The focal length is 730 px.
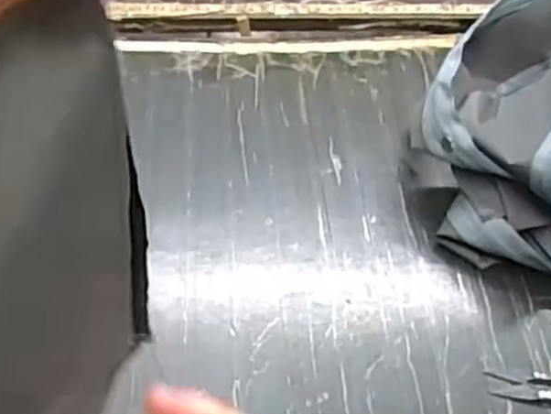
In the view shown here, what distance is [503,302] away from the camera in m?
0.632

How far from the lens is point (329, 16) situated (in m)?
0.830

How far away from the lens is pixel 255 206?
26.67 inches

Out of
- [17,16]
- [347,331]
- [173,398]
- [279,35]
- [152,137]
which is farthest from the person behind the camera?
[279,35]

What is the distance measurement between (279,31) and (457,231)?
1.065ft

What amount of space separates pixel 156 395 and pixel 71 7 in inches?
7.40

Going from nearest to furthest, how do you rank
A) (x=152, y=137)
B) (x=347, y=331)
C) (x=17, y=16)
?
(x=17, y=16) < (x=347, y=331) < (x=152, y=137)

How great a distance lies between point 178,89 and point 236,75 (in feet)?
0.224

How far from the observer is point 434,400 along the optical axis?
0.570m

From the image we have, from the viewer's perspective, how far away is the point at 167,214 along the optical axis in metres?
0.661

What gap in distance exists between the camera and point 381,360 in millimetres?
586

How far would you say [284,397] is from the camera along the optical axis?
565 mm

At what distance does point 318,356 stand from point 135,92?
0.338 m

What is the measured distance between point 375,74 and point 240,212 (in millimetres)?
245

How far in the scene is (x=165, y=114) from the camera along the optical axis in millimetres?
739

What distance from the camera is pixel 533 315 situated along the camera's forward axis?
2.053 feet

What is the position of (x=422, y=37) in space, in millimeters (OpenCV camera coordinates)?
(170, -198, 849)

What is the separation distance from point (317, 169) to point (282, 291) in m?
0.144

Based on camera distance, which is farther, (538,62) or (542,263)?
(538,62)

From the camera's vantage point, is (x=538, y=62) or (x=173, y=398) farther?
(x=538, y=62)

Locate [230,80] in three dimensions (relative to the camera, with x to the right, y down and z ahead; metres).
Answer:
(-0.049, -0.138, 0.783)

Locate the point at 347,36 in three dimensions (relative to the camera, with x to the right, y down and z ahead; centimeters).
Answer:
(8.3, -19.9, 84.4)
